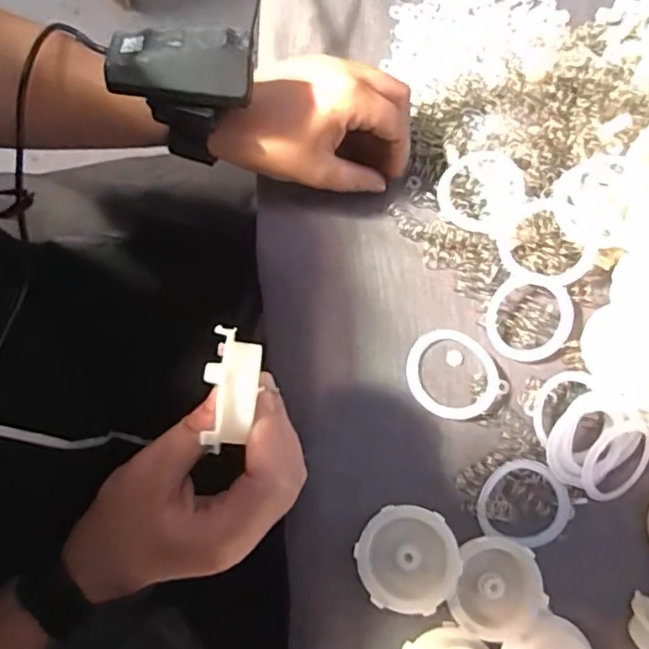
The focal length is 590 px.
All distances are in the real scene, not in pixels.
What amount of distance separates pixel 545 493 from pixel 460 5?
12.99 inches

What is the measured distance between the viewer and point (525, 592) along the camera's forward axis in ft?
1.100

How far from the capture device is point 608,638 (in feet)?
1.143

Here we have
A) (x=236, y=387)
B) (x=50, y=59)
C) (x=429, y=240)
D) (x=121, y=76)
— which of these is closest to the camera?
(x=236, y=387)

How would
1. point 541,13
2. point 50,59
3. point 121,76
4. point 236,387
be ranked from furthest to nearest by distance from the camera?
point 541,13, point 50,59, point 121,76, point 236,387

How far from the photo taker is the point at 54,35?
0.320 meters

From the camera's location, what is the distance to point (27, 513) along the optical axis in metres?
0.334

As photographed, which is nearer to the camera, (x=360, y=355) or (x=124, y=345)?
(x=360, y=355)

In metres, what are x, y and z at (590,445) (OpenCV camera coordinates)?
(0.157, 0.072, 0.350)

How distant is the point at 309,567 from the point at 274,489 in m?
0.130

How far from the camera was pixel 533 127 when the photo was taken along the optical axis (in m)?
0.385

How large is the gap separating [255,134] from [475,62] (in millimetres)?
172

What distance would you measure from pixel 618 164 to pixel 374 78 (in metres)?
0.160

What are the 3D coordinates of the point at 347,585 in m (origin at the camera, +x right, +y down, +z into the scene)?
(0.013, 0.150, 0.343)

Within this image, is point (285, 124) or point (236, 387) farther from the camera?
point (285, 124)

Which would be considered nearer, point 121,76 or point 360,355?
point 121,76

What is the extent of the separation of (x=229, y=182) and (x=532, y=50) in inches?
10.78

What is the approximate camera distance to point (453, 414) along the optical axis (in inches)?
13.88

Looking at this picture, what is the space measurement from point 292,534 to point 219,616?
0.490ft

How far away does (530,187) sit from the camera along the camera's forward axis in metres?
0.384

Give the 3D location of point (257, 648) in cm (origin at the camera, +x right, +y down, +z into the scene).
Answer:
(-5.1, 24.9, 45.6)

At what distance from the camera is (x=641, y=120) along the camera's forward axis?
38.8 cm

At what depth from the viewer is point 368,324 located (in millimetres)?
362
